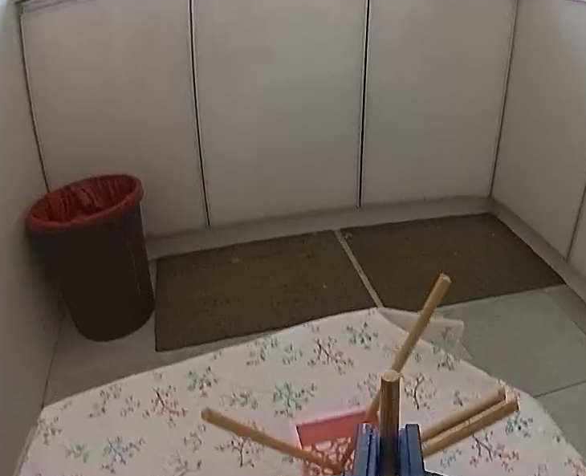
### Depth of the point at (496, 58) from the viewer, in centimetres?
117.1

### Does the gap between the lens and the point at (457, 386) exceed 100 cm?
No.

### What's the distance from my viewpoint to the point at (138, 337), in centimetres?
104.3

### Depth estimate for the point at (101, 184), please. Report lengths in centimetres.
108.9

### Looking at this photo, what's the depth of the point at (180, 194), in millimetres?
1221

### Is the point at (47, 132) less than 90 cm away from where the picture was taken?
No.

